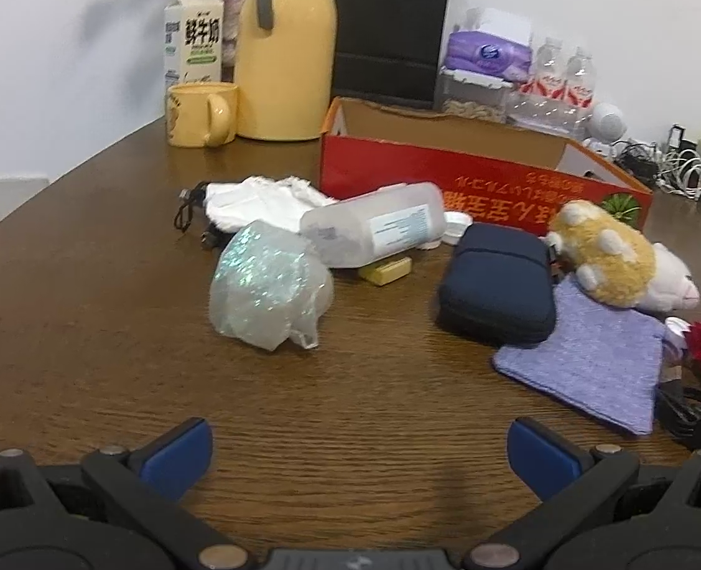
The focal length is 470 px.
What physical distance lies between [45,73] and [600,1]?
1.146m

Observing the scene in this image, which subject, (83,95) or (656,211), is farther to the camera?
(83,95)

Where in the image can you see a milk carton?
[193,35]

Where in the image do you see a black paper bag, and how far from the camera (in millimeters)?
(392, 22), 653 millimeters

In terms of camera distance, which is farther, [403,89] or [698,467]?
[403,89]

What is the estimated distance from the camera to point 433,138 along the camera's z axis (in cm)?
58.8

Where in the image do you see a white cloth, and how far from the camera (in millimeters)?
(259, 200), 345 millimeters

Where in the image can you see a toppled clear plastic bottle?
[371, 224]

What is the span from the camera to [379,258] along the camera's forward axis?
0.971 feet

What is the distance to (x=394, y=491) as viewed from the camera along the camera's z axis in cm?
17.4

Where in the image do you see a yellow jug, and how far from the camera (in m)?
[287,60], 0.557 m

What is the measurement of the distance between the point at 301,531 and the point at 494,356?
0.145m

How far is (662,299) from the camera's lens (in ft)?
0.968

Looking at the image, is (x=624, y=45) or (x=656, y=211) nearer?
(x=656, y=211)

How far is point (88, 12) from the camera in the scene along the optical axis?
28.04 inches

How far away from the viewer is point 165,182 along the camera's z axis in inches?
17.77

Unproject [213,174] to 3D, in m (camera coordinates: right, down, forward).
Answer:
(-0.148, -0.120, 0.478)

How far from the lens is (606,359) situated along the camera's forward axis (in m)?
0.258

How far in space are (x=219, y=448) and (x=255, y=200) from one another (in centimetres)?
20.9

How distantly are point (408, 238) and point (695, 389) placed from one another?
0.694 feet

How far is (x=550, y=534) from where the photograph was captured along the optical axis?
61 millimetres

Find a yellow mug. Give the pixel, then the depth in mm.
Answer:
(199, 112), 539 mm

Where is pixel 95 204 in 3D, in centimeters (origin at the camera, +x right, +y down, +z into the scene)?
(-24.4, -7.9, 39.3)
